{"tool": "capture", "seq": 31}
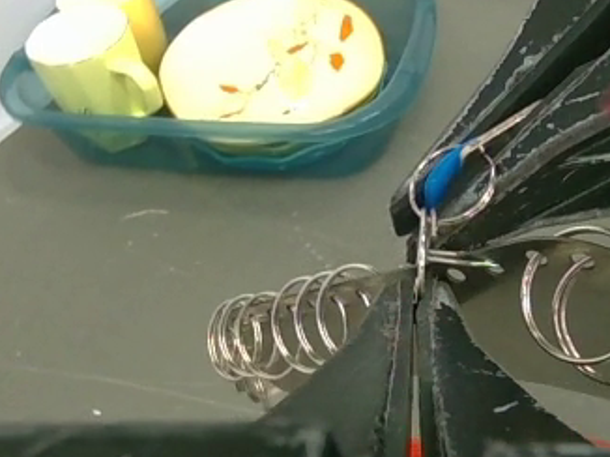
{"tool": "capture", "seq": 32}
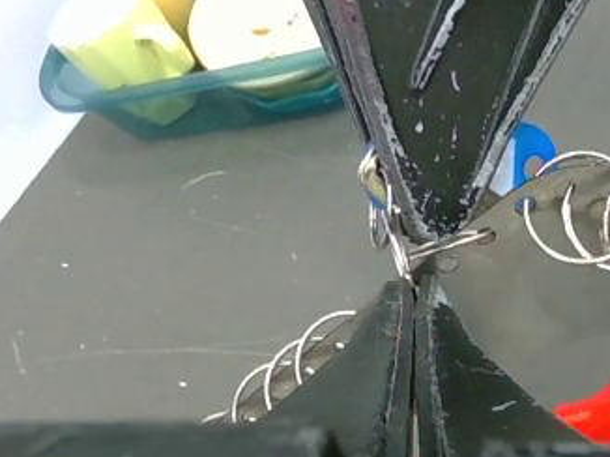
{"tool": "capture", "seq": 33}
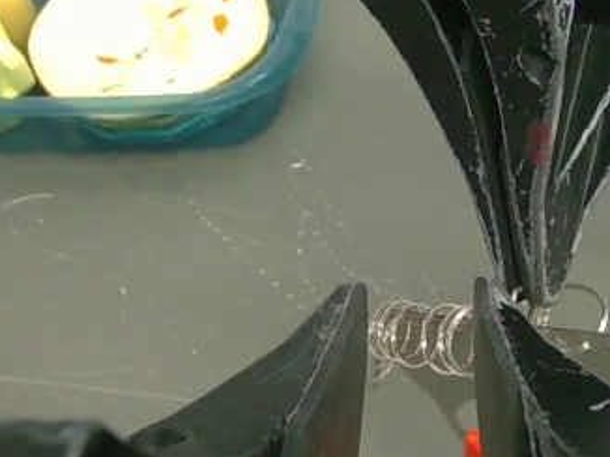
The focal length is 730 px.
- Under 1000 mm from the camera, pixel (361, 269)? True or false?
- True
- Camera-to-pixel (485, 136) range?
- 168 mm
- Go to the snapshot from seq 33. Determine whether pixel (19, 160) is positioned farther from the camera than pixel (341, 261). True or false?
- True
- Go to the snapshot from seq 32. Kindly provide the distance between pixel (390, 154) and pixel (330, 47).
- 29 mm
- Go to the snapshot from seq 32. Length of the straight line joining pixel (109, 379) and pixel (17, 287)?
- 159 mm
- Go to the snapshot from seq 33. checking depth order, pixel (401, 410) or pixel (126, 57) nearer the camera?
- Pixel (401, 410)
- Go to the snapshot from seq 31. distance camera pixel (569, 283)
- 137 mm
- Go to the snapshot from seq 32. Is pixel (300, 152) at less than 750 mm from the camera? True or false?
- True
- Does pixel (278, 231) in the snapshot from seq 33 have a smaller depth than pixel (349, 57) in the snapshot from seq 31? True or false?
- True
